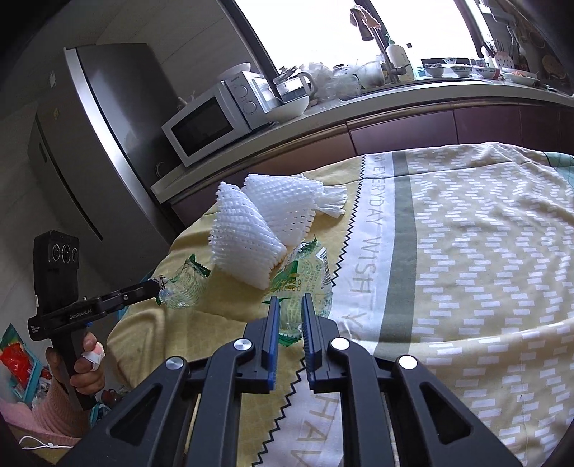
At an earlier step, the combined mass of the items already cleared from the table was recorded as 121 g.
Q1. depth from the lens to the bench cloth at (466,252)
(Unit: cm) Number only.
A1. 14.3

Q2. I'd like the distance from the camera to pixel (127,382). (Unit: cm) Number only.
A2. 19.4

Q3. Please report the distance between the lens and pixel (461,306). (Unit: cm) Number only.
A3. 11.7

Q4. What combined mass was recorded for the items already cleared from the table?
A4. The recorded combined mass was 121 g.

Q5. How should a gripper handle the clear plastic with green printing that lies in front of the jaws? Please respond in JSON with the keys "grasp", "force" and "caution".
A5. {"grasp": "pinch a raised fold between the jaws", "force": "light", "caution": "avoid catching the cloth underneath"}

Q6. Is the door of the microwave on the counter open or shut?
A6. The door of the microwave is shut.

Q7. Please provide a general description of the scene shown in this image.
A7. The image shows a kitchen in which a table covered with a patterned cloth carries some white textured packing material and clear printed plastic. Behind it, a counter beneath a window holds a microwave and various kitchen items, and a tall dark refrigerator stands to the left. Dark gripper jaws extend into the foreground, and a hand holds another dark device at the left.

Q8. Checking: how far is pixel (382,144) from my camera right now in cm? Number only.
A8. 53.7

